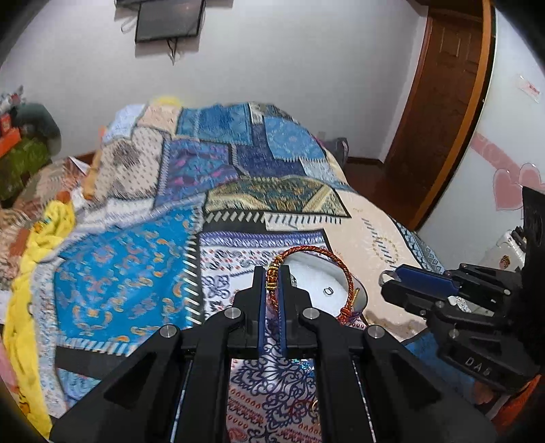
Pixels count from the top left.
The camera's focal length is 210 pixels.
Input: Estimate the true distance between the point at (157, 311) and the point at (207, 87). Reply in plain English.
Output: ~1.374 m
Input: The point at (207, 87) or the point at (257, 240), farther from camera? Reply in plain English.
Output: The point at (207, 87).
Input: Please compare the point at (313, 74) and the point at (154, 151) and say which is nearer to the camera. Reply in plain English.
Output: The point at (154, 151) is closer to the camera.
Input: Guess how far the point at (102, 258) is from the lens. Reply in plain English.
Output: Somewhere near 0.187 m.
Input: Is the point at (327, 134) farther from the camera than the point at (157, 311)? (Y/N)
Output: Y
Input: How far is the point at (313, 74) from the point at (102, 258)? Reply in plain English.
Output: I'd say 1.612 m.
